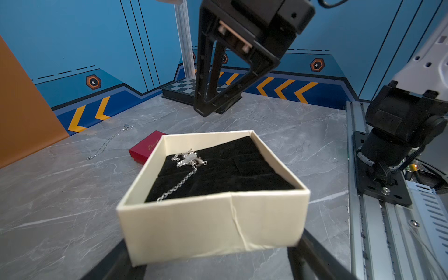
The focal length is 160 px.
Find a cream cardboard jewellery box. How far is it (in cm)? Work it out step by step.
Location: (224, 223)
Edge pixels: (118, 204), (300, 181)
Size in the image = √((300 − 118)² + (204 − 181)²) = 183 px
Real size ≈ 7.9 cm
Distance from the camera = focal length × real size / size in the image = 160 × 7.9 / 183 = 6.9 cm
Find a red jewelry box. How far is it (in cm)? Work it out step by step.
Location: (140, 152)
Edge pixels: (134, 159), (156, 130)
Size in the image = √((156 − 134)² + (159 − 130)²) = 36 px
Real size ≈ 8.5 cm
Distance from the camera = focal length × real size / size in the image = 160 × 8.5 / 36 = 37.8 cm
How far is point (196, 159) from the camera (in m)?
0.125
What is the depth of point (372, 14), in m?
0.442
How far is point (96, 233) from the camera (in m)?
0.252
